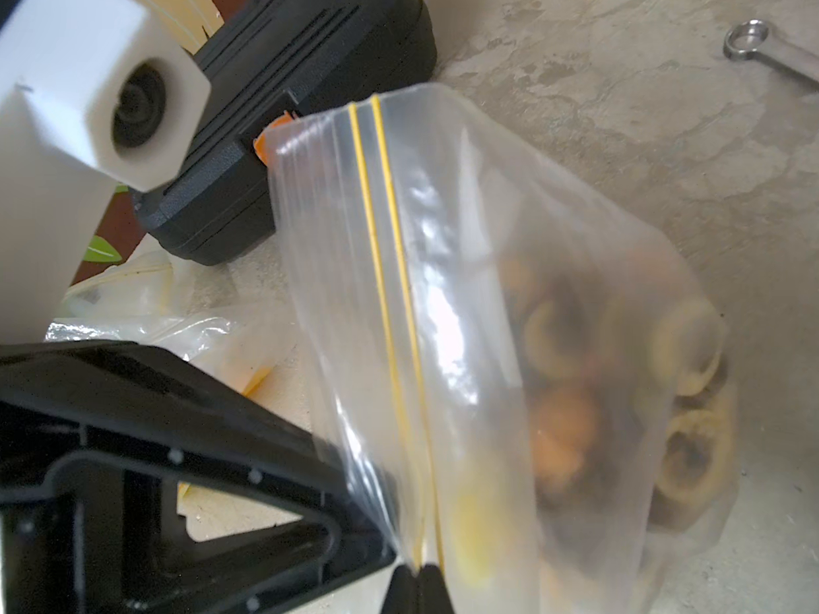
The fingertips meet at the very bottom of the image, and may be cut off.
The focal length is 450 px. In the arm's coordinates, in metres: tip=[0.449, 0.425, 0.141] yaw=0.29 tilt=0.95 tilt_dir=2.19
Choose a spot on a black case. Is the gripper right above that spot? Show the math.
Black case: at (329, 39)
Where the gripper would land: (528, 570)
Gap right in the image ≈ -0.080 m
Gap up in the image ≈ 0.280 m
Image right, in the arm's axes = (cos(yaw), sin(yaw)) = (cos(0.29), sin(0.29)) = (0.958, 0.286)
Image up, in the arm's axes = (-sin(yaw), cos(yaw)) = (-0.286, 0.958)
Move = gap right × image right + gap up × image up = -0.080 × (0.958, 0.286) + 0.280 × (-0.286, 0.958) = (-0.157, 0.245) m
Goal = tip + move = (0.449, 0.425) + (-0.157, 0.245) = (0.292, 0.670) m
Distance to move = √((-0.157)² + 0.245²) = 0.291 m
Lined up (within 0.02 m)? 0.291 ≥ 0.02, so no
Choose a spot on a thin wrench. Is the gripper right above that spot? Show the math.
Thin wrench: at (752, 39)
Where the gripper would land: (528, 570)
Gap right in the image ≈ 0.140 m
Gap up in the image ≈ 0.235 m
Image right, in the arm's axes = (cos(yaw), sin(yaw)) = (cos(0.29), sin(0.29)) = (0.958, 0.286)
Image up, in the arm's axes = (-sin(yaw), cos(yaw)) = (-0.286, 0.958)
Move = gap right × image right + gap up × image up = 0.140 × (0.958, 0.286) + 0.235 × (-0.286, 0.958) = (0.067, 0.265) m
Goal = tip + move = (0.449, 0.425) + (0.067, 0.265) = (0.516, 0.690) m
Distance to move = √(0.067² + 0.265²) = 0.273 m
Lined up (within 0.02 m)? 0.273 ≥ 0.02, so no
